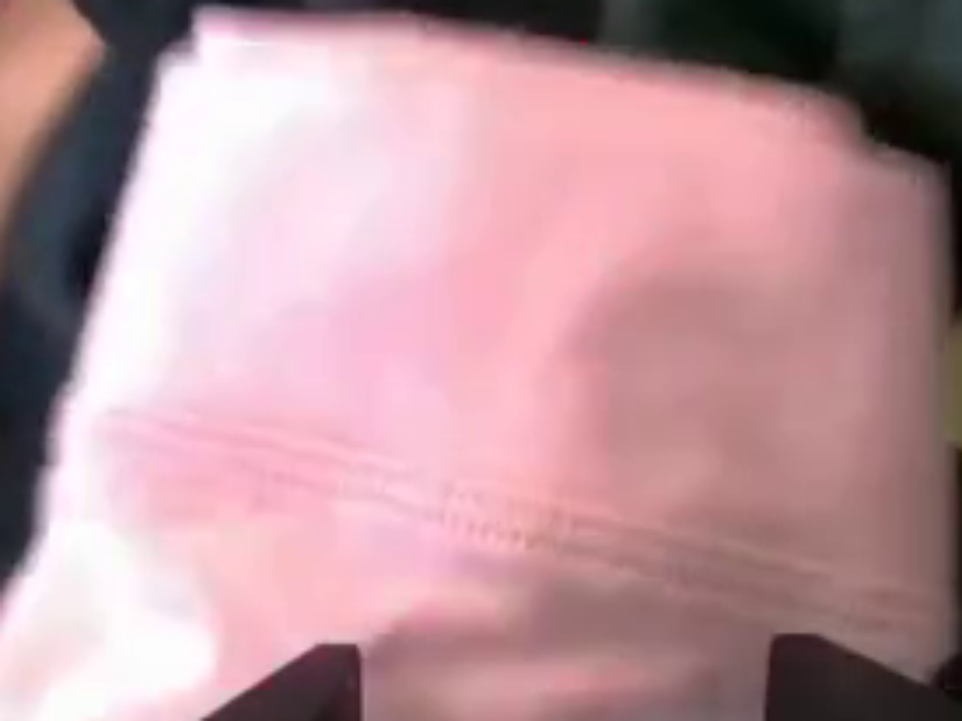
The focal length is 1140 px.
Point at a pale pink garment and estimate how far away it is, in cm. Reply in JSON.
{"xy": [477, 376], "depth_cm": 11.7}
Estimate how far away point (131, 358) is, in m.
0.129
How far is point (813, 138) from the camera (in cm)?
11.5
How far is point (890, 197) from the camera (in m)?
0.116
